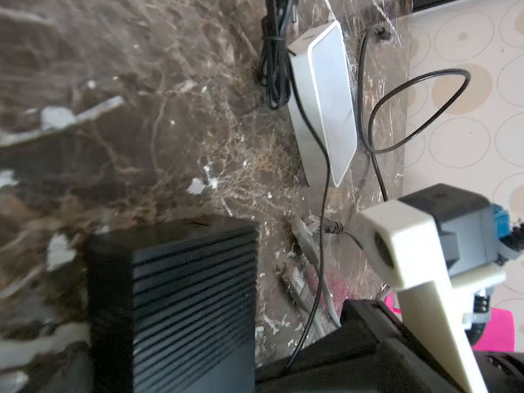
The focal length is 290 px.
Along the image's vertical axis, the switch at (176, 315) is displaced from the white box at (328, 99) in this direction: down.
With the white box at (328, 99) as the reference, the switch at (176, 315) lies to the left in the picture.
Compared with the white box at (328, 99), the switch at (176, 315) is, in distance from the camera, closer.
